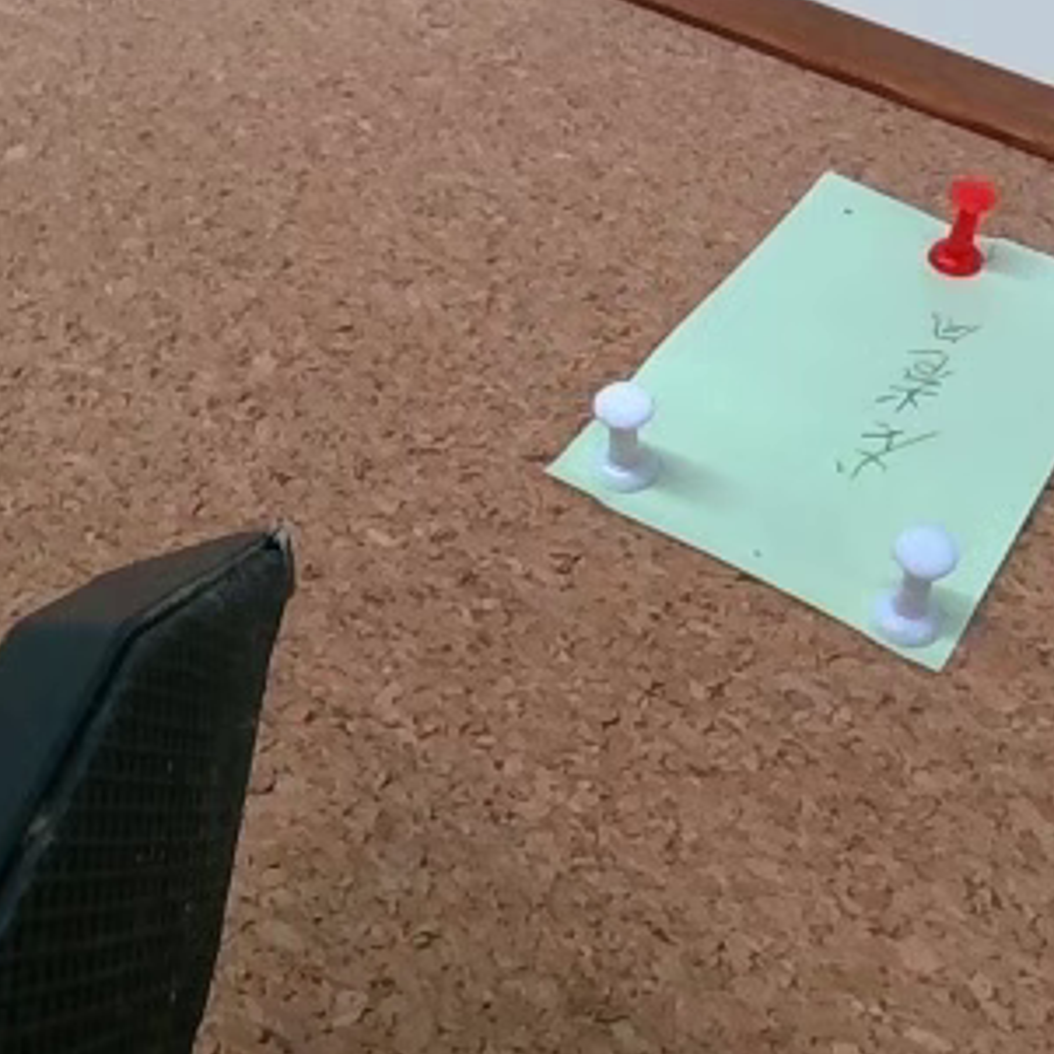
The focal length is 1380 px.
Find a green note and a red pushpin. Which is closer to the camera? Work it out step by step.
Green note: pixel (852, 397), depth: about 17.4 cm
Red pushpin: pixel (954, 257), depth: about 19.5 cm
Compare the depths: 17.4 < 19.5
Answer: green note
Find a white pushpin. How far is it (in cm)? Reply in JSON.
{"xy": [905, 614], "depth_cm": 14.9}
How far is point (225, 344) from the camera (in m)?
0.17
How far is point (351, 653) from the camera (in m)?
0.14
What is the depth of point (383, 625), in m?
0.14
